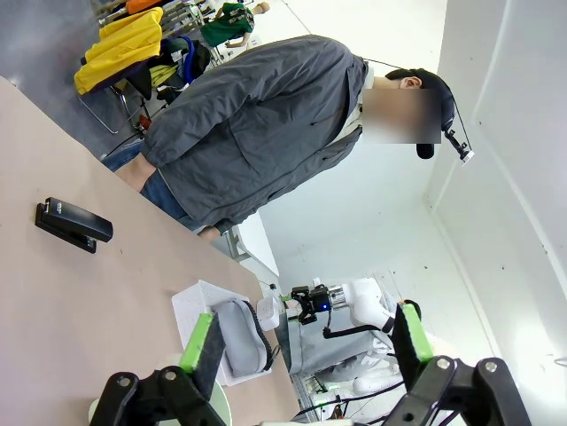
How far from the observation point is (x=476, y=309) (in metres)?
2.916

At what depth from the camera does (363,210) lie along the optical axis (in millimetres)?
3513

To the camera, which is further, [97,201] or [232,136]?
[232,136]

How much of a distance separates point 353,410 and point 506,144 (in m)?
2.624

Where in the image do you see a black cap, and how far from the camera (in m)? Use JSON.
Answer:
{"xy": [431, 85], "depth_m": 0.769}

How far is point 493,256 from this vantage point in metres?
2.405

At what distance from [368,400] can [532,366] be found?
1602mm

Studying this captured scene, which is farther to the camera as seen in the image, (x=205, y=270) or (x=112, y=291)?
(x=205, y=270)

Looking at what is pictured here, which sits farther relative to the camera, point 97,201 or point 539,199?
point 539,199

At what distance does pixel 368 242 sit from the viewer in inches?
141.77

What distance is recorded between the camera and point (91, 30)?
2052 millimetres

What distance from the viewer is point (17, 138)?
323 mm

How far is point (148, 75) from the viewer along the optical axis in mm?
2054

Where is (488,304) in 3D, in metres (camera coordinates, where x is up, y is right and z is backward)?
(-0.876, 2.070, -2.708)

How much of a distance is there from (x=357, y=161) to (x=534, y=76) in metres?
1.796

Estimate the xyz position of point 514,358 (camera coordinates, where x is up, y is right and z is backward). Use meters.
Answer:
(-1.352, 2.228, -2.320)

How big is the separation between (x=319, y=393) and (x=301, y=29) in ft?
8.678

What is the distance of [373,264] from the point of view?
136.85 inches
